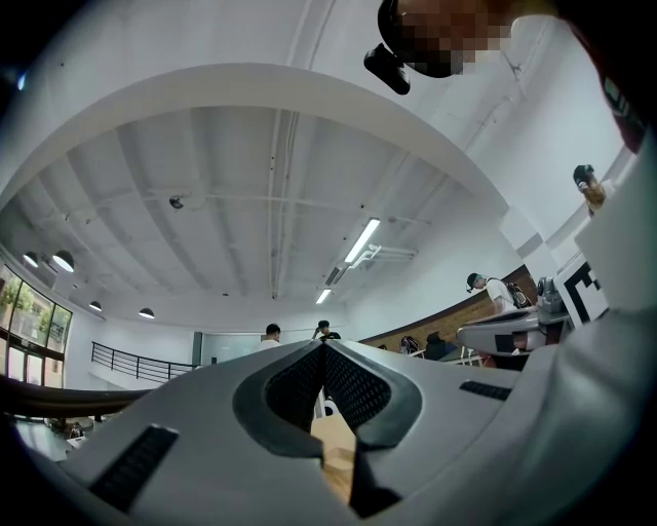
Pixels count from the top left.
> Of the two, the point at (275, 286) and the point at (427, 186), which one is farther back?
the point at (275, 286)
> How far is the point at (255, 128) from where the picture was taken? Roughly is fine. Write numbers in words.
one hundred forty-one centimetres
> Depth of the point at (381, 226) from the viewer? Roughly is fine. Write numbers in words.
two hundred eighty-four centimetres
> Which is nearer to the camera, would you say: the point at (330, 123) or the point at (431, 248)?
the point at (330, 123)
